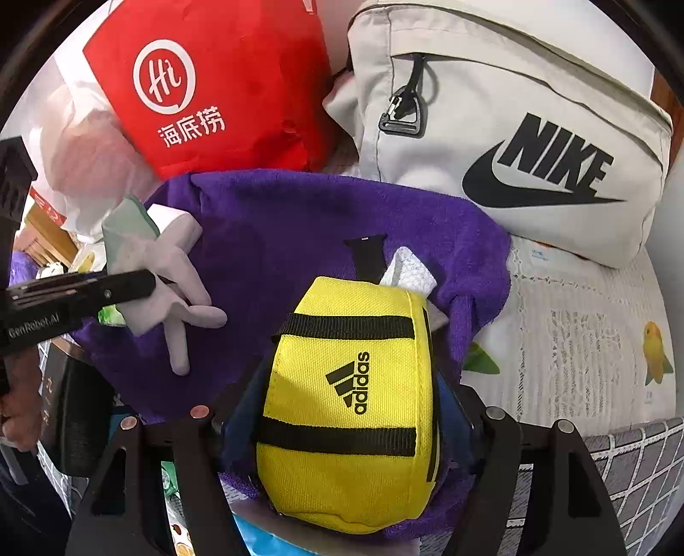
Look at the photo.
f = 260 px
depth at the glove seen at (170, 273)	5.9 inches
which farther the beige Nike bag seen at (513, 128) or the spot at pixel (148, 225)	The spot at pixel (148, 225)
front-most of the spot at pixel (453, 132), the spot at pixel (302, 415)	The spot at pixel (302, 415)
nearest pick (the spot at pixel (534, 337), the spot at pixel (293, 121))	The spot at pixel (534, 337)
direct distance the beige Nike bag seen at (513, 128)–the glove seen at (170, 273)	9.6 inches
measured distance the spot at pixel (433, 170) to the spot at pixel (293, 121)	4.8 inches
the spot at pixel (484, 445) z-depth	2.4 inches
